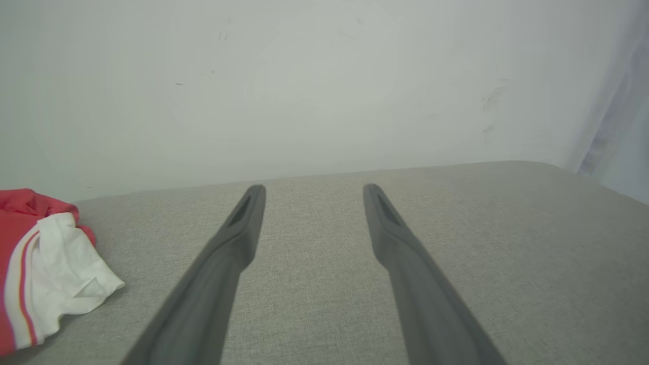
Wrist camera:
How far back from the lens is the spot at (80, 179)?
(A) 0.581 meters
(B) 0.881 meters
A
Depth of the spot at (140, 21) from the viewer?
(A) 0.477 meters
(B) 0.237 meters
A
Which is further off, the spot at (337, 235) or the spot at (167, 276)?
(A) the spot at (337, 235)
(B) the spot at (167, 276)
A
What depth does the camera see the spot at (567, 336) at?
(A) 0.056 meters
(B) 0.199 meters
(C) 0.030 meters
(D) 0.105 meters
B
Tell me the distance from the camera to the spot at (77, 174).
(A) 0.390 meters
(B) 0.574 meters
B
